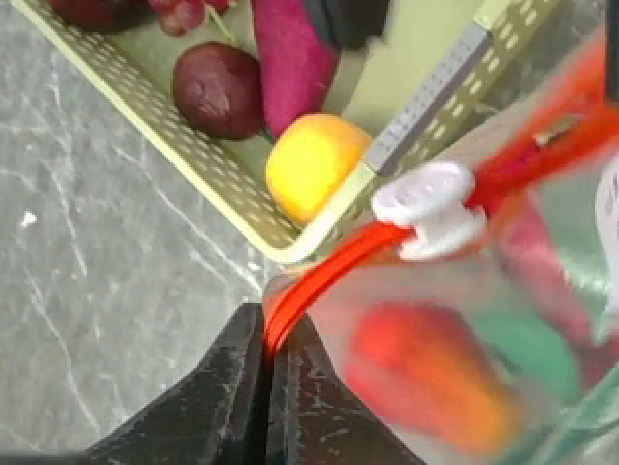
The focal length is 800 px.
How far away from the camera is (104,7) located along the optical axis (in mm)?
475

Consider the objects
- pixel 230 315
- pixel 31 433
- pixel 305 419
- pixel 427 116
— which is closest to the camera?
pixel 305 419

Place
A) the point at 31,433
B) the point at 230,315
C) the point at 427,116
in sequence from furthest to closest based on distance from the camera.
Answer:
the point at 31,433 → the point at 230,315 → the point at 427,116

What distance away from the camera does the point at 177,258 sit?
19.95 inches

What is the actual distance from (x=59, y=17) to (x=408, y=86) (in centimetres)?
22.0

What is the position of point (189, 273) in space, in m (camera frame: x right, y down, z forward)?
(-0.075, 0.025, 0.501)

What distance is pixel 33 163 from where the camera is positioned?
57.3cm

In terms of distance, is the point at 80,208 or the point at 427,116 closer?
the point at 427,116

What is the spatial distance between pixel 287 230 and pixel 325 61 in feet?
0.33

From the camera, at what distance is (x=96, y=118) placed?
553 millimetres

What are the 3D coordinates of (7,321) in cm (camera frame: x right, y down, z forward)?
(-21.5, 6.3, 56.4)

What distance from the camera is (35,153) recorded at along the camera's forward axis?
57.4 centimetres

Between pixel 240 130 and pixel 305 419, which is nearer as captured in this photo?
pixel 305 419

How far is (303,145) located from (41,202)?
0.792ft

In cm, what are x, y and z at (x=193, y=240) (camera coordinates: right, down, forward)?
(-7.3, 0.5, 50.3)

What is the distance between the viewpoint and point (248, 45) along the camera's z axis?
48.8 centimetres

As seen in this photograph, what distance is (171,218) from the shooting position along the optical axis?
51.3cm

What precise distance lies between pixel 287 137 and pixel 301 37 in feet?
0.19

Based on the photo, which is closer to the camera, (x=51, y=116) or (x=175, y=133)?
(x=175, y=133)

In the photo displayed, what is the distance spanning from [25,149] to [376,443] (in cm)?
54.5

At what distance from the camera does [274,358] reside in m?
0.12

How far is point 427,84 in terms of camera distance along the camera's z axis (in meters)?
0.36
